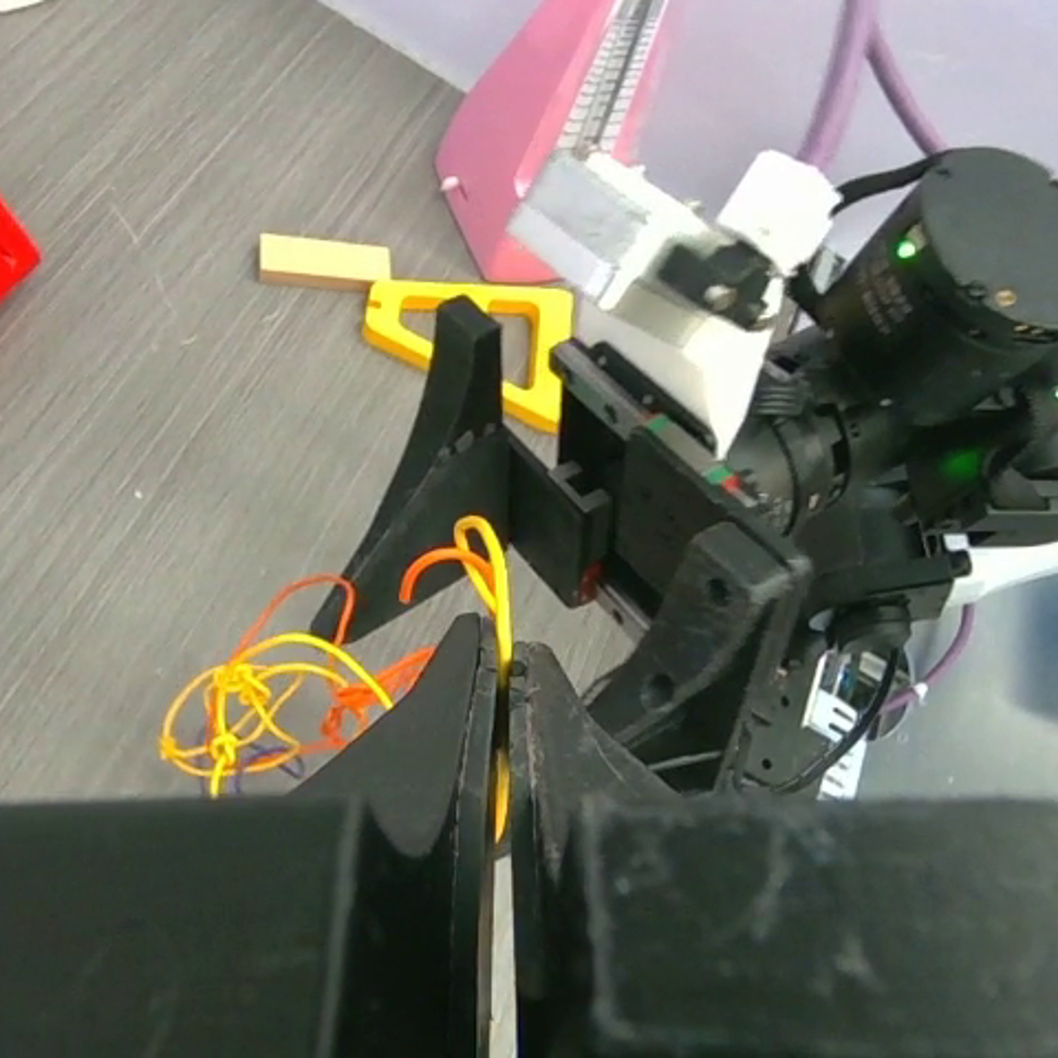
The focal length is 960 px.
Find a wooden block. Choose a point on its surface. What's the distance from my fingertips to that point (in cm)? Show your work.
Where the fingertips would meet: at (501, 649), depth ~ 14.9 cm
Wooden block: at (311, 263), depth ~ 55.3 cm
Ahead = object depth - fingertip depth = 55.3 - 14.9 = 40.4 cm
Right of the fingertips ~ -11.9 cm
Down from the fingertips ~ -17.4 cm
Total distance = sqrt(ahead**2 + right**2 + down**2) = sqrt(40.4**2 + (-11.9)**2 + (-17.4)**2) = 45.6 cm
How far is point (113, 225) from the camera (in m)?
0.53
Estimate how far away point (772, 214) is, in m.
0.21
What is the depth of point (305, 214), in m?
0.58
